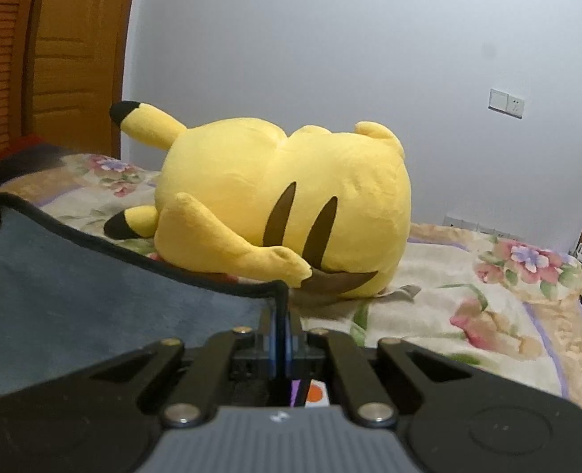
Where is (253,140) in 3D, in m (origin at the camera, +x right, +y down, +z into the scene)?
(-0.052, -0.136, 0.452)

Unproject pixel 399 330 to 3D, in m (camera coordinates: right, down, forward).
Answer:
(0.144, 0.124, 0.406)

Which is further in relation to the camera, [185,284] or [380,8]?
[380,8]

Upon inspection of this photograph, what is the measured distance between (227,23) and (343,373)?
1.718 m

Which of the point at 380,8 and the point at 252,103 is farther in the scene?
the point at 252,103

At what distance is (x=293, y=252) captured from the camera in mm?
386

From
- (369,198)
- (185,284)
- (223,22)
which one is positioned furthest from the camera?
(223,22)

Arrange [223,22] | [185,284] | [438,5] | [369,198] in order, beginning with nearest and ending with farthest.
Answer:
1. [185,284]
2. [369,198]
3. [438,5]
4. [223,22]

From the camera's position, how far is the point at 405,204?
0.400 m

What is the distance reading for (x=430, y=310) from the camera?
452 mm

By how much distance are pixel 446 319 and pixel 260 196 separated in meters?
0.320

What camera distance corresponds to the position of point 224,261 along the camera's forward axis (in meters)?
0.388

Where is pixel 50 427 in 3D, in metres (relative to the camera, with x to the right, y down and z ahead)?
(-0.044, 0.035, 0.041)

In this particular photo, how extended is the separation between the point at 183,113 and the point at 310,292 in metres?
1.511

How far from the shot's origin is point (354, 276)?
1.338 ft

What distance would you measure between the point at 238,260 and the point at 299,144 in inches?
7.40

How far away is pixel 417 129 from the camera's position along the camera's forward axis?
1311 millimetres

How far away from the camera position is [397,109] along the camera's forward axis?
51.53 inches

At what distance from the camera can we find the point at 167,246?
1.354 ft

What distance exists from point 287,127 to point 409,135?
555mm

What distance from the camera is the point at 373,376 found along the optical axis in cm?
7.0

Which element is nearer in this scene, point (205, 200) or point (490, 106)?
point (205, 200)

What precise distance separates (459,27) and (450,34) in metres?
0.061
